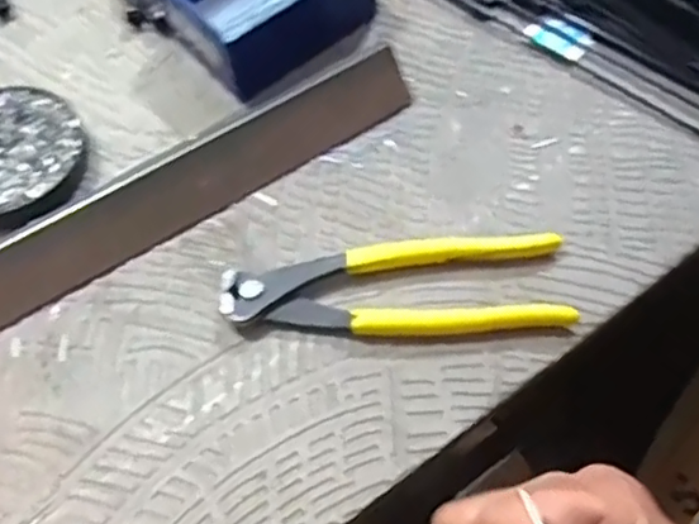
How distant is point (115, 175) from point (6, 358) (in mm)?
114

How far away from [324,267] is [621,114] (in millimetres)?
192

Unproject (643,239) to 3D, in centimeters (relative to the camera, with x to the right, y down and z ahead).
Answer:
(14.9, -1.1, 37.2)

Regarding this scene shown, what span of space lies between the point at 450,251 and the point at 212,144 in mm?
150

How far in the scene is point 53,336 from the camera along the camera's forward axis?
0.35 m

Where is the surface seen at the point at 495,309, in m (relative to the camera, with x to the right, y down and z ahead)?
(0.068, 0.022, 0.337)

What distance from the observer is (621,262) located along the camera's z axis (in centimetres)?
36.5

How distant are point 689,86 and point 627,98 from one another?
0.109 feet

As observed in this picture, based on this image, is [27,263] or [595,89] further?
[595,89]

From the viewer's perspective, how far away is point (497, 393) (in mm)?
333

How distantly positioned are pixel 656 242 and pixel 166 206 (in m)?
0.26

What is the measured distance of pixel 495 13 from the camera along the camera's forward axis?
0.45 m

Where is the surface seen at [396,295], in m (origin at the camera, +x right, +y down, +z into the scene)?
(0.024, 0.017, 0.360)

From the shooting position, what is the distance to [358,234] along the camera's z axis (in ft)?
1.23

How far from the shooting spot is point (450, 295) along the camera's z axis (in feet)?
1.18

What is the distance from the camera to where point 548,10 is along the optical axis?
0.44m

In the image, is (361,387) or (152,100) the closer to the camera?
(361,387)

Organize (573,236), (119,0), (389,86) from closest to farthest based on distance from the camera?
(573,236), (389,86), (119,0)

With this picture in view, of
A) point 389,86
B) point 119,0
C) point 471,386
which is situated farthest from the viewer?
point 119,0

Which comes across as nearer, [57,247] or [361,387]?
[361,387]

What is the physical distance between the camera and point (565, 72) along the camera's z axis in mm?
425

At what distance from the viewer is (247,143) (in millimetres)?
414

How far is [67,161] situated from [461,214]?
0.21 metres
